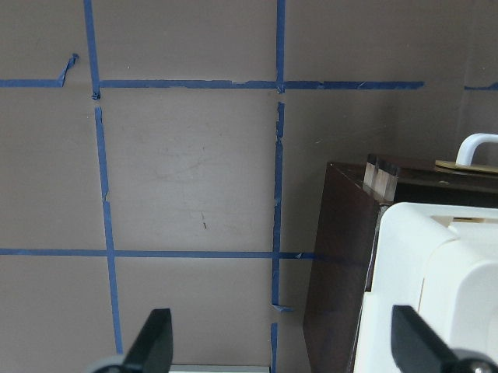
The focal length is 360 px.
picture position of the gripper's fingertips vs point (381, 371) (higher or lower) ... Higher.
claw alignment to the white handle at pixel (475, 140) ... Right: 0.209 m / up: 0.082 m.
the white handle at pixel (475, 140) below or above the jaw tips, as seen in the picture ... Above.
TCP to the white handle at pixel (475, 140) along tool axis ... 0.211 m.
